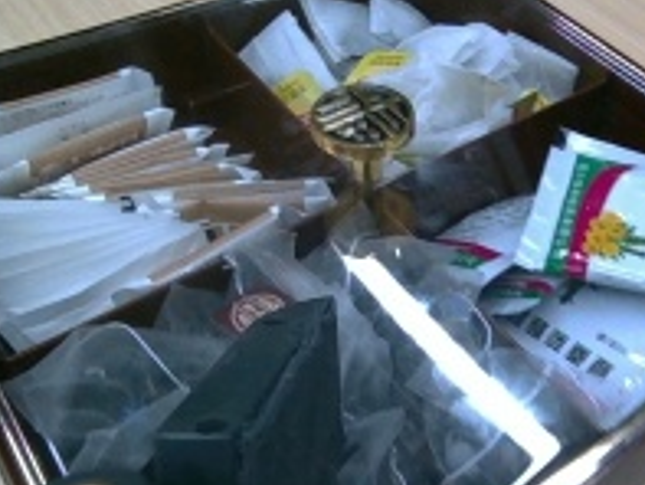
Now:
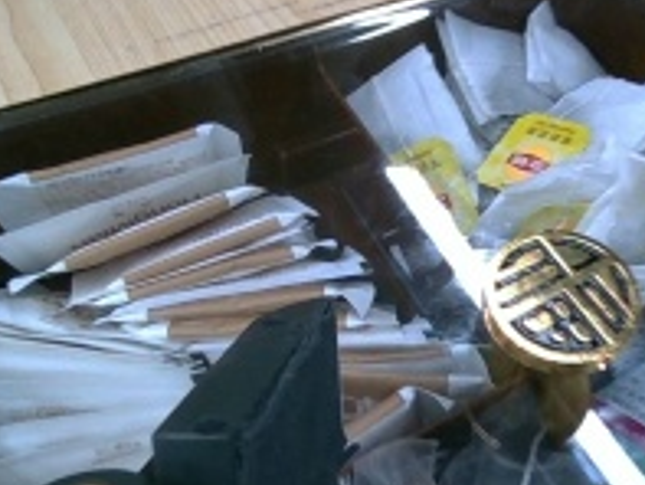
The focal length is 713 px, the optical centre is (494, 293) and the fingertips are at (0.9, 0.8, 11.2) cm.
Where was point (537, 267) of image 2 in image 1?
[347, 105]
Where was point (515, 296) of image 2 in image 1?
[331, 119]
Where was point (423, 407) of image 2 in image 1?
[286, 216]
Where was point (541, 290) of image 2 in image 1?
[349, 115]
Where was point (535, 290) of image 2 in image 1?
[344, 115]
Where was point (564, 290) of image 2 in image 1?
[365, 114]
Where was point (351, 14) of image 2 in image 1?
out of view
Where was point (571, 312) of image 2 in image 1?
[368, 125]
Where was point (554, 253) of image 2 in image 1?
[359, 97]
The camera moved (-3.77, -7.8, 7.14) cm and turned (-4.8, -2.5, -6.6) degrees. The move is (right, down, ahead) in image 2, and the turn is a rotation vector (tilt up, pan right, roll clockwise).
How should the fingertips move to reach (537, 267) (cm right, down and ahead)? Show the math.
Same point in image 1: (347, 105)
Lens distortion: small
Without the rotation = (347, 105) rotated by (4.8, 2.5, 6.6) degrees = (402, 27)
Parallax in y = 27 - 267 = -240 px
Pixels from centre = 27 - 293 = -266 px
Depth = (focal length * move down - pixels from centre * move ahead) / parallax = (713 * (-7.8) - (-266) * 7.14) / (-240) = (-5561.4 - (-1899.24)) / (-240) = -3662.16 / (-240) = 15.3 cm
Right of the camera = (x - centre x) * depth / focal length = (537 - 494) * 15.3 / 713 = 0.9 cm
Down from the camera = (y - centre y) * depth / focal length = (267 - 293) * 15.3 / 713 = -0.6 cm
Offset = (right, down, depth) - fingertips = (0.9, -0.6, 15.3) - (0.9, 0.8, 11.2) = (0.0, -1.4, 4.1) cm
If I closed now, would that point be between the fingertips? no
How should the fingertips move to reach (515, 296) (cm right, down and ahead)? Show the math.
Same point in image 1: (331, 119)
Lens distortion: small
Without the rotation = (331, 119) rotated by (4.8, 2.5, 6.6) degrees = (384, 40)
Parallax in y = 40 - 296 = -256 px
Pixels from centre = 40 - 293 = -253 px
Depth = (focal length * move down - pixels from centre * move ahead) / parallax = (713 * (-7.8) - (-253) * 7.14) / (-256) = (-5561.4 - (-1806.42)) / (-256) = -3754.98 / (-256) = 14.7 cm
Right of the camera = (x - centre x) * depth / focal length = (515 - 494) * 14.7 / 713 = 0.4 cm
Down from the camera = (y - centre y) * depth / focal length = (296 - 293) * 14.7 / 713 = 0.1 cm
Offset = (right, down, depth) - fingertips = (0.4, 0.1, 14.7) - (0.9, 0.8, 11.2) = (-0.5, -0.7, 3.5) cm
If I closed now, would that point be between the fingertips? no
